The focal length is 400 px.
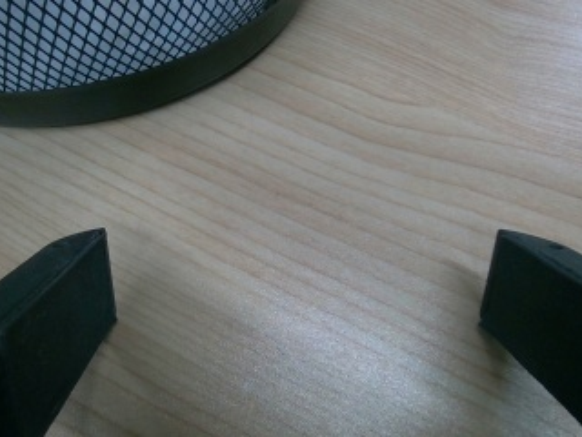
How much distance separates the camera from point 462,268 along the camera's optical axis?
0.119 metres

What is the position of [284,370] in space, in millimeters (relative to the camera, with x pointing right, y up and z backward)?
(-2, -39, -103)

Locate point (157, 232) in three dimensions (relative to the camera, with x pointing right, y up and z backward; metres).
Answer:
(-0.041, -0.004, -0.119)

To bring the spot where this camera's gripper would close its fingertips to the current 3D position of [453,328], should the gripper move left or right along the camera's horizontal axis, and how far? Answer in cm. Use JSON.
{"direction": "right", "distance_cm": 4.4}

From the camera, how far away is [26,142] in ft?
0.435

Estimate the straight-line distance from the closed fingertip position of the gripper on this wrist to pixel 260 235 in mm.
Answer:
12

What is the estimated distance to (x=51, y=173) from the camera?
12.7cm

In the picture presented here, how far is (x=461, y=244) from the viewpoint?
0.402ft

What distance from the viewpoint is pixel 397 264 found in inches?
4.67

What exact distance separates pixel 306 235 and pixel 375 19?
4.13 inches

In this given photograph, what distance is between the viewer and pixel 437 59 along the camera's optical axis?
0.159m

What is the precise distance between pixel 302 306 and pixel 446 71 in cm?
10.8

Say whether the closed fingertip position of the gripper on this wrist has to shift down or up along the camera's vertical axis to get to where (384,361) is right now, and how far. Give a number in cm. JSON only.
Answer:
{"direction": "down", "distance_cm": 3.1}

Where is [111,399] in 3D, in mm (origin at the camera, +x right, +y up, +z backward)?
(-46, -46, -97)

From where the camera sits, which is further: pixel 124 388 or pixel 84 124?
pixel 84 124

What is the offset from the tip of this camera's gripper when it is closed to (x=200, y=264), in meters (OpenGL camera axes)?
(-0.027, -0.007, -0.003)

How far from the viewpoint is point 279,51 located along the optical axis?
0.157 m

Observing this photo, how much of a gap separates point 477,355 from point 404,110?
85mm

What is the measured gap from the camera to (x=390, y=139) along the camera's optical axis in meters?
0.140

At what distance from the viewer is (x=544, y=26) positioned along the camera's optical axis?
0.170 meters

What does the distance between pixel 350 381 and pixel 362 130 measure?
83 millimetres

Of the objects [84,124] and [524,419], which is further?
[84,124]

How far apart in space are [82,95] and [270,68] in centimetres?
6.9

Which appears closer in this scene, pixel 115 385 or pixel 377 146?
pixel 115 385

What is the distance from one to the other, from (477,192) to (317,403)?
83 millimetres
